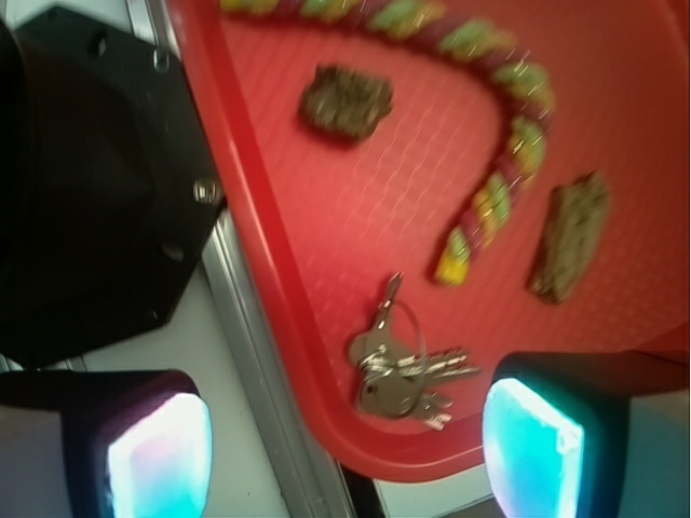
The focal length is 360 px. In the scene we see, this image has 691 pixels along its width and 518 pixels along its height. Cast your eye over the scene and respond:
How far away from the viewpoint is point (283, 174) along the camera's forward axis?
0.160 m

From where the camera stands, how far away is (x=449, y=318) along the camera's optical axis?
6.92 inches

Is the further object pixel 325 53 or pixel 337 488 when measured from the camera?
pixel 337 488

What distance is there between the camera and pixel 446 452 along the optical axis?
0.176 m

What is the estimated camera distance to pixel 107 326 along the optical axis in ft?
0.511

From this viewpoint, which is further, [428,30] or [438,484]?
[438,484]

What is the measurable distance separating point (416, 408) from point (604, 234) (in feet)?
0.436

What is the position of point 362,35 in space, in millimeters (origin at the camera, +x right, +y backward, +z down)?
(15, -153, -101)

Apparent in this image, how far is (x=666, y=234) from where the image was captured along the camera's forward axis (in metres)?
0.181

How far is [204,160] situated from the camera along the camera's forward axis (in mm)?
147

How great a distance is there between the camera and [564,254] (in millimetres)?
162

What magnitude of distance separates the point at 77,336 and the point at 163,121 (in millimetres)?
103

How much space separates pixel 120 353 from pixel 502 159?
0.664ft

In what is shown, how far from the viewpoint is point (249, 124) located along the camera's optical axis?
155 millimetres

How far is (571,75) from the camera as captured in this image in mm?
163

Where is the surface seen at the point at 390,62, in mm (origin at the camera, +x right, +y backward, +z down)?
(28, -155, -90)

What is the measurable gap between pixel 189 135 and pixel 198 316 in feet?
0.265

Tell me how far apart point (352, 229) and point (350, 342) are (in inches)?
2.16

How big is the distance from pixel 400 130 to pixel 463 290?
0.271ft

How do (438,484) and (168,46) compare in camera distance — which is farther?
(438,484)

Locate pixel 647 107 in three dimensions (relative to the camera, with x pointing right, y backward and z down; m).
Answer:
(0.169, -0.169, -0.083)
